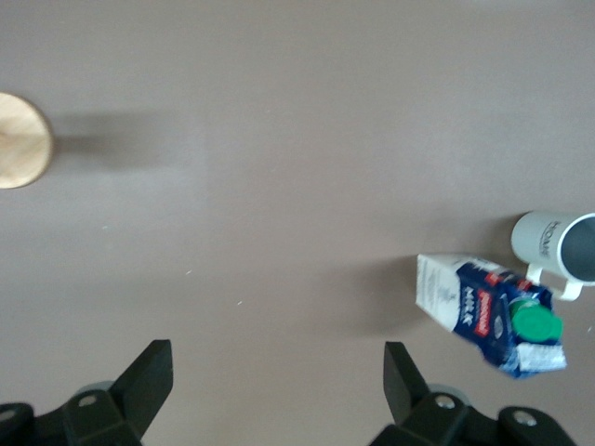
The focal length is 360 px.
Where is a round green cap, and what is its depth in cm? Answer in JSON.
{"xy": [535, 324], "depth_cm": 30.0}
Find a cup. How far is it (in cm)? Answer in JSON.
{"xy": [554, 242], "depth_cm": 41.0}
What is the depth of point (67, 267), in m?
0.503
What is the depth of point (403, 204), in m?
0.496
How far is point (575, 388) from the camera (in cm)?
52.9
